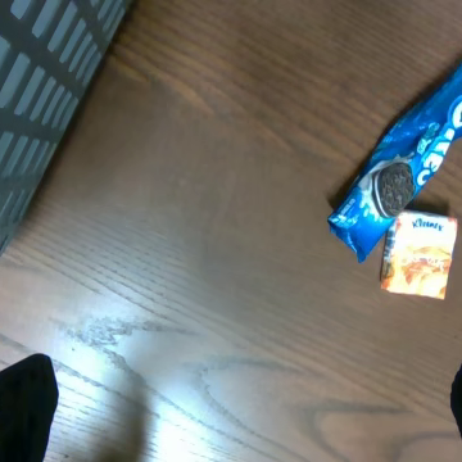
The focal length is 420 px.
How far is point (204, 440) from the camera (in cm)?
38.2
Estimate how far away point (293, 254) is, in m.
0.377
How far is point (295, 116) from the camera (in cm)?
36.5
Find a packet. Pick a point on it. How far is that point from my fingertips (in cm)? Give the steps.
Where the fingertips would meet: pixel (247, 379), depth ≈ 9.5 cm
Packet: pixel (456, 113), depth ≈ 33.8 cm
Ahead = object depth − fingertip depth = 33.8 − 9.5 = 24.3 cm
Right of the fingertips ≈ 16.8 cm
Down from the fingertips ≈ -13.0 cm
Total distance = √(ahead² + right² + down²) = √(24.3² + 16.8² + (-13.0)²) = 32.3 cm
